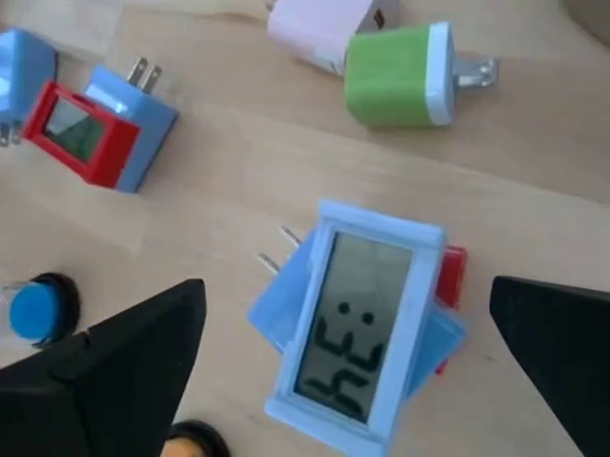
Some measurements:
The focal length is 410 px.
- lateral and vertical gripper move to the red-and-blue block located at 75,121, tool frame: left 13.2 centimeters / up 3.4 centimeters
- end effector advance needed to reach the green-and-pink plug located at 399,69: 6.6 centimeters
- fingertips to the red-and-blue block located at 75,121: 18.0 centimeters
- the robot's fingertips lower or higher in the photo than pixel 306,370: higher
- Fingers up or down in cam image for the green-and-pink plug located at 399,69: up
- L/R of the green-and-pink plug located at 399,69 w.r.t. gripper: right
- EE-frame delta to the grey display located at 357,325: right 0.1 centimeters / down 0.8 centimeters / back 0.2 centimeters
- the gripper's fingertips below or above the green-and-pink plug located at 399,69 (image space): below
